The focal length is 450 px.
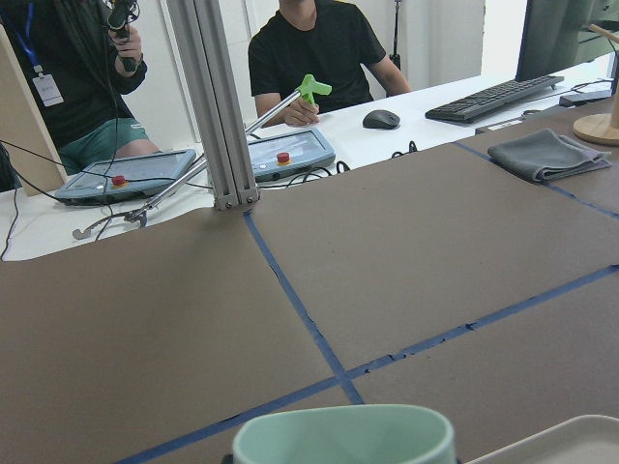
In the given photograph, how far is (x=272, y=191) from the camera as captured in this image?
72.4 centimetres

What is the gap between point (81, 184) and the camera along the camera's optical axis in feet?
3.603

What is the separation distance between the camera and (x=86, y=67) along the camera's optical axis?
1423 mm

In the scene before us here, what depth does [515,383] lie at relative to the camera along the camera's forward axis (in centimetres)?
35.4

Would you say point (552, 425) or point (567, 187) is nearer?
point (552, 425)

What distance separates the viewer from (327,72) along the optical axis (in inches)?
66.59

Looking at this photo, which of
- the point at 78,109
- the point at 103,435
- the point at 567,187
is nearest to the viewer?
the point at 103,435

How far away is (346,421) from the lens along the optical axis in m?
0.181

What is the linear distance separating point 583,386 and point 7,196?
4.369 feet

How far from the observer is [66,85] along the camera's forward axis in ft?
4.641

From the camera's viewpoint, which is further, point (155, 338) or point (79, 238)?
point (79, 238)

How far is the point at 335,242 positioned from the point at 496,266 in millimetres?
191

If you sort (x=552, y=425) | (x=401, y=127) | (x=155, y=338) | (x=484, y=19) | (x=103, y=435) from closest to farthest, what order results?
1. (x=552, y=425)
2. (x=103, y=435)
3. (x=155, y=338)
4. (x=401, y=127)
5. (x=484, y=19)

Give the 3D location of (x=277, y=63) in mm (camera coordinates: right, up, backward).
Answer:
(-121, 630, -1654)

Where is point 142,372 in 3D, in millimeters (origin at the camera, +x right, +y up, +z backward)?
(-155, -128, -417)

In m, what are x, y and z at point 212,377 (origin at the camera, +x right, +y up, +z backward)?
(-0.087, -0.127, -0.401)

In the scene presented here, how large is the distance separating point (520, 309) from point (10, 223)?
107.5 centimetres

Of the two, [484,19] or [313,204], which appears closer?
[313,204]

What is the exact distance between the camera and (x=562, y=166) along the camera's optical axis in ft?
2.094

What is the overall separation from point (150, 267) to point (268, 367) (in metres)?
0.252

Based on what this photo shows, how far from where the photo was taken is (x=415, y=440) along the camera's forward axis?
17.6cm

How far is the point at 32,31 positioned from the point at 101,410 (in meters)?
1.374

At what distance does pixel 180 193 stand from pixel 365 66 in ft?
3.683
